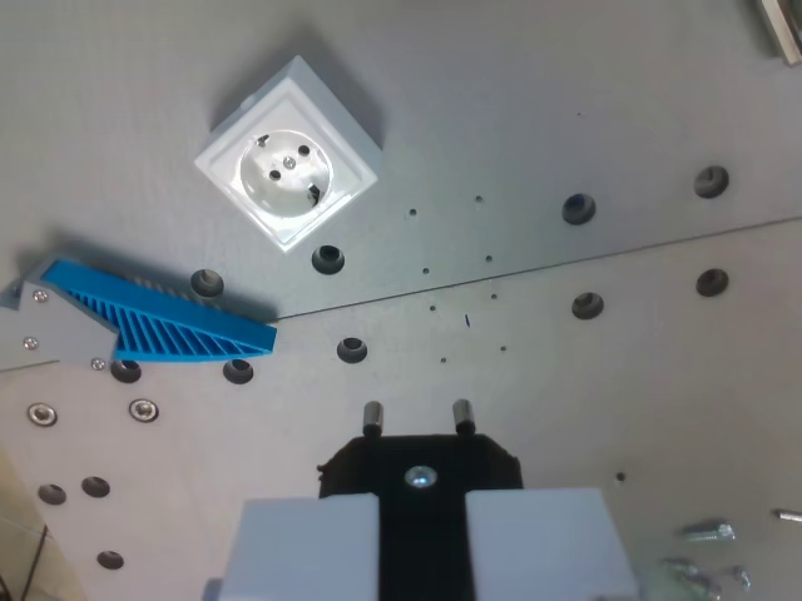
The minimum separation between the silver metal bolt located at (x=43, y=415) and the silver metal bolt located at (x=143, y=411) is 4 cm.
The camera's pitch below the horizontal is 61 deg.
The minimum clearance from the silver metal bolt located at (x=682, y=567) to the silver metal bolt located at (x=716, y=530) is 2 cm.
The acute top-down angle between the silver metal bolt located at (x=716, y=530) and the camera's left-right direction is 2 deg.
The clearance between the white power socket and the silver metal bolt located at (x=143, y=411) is 16 cm.
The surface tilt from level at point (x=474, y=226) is 0 deg.
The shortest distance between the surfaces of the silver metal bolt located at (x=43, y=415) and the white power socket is 20 cm.
